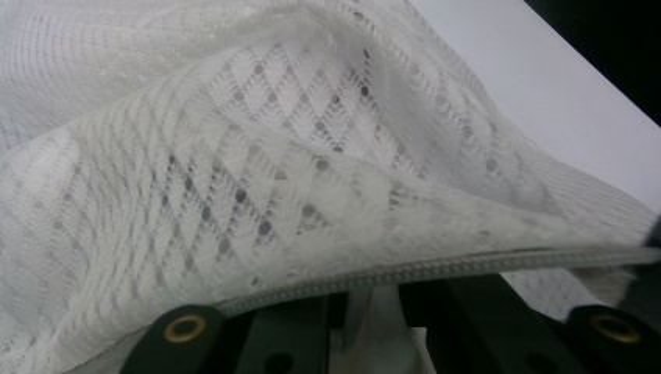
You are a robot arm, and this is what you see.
[request] dist the surface at [471, 253] to the surface at [438, 278] in inches?
[reply] 0.4 inches.
[request] camera-to-surface at [604, 72] minus camera-to-surface at [409, 290]?
Options: 3.1 inches | 8.9 inches | 5.3 inches
[reply] 8.9 inches
[request] Which sits further from the lens, the surface at [597, 83] or the surface at [438, 278]?
Options: the surface at [597, 83] | the surface at [438, 278]
[reply] the surface at [597, 83]
[request] Which of these two is further from the camera: the surface at [510, 86], the surface at [471, 253]?
Options: the surface at [471, 253] | the surface at [510, 86]
[reply] the surface at [510, 86]
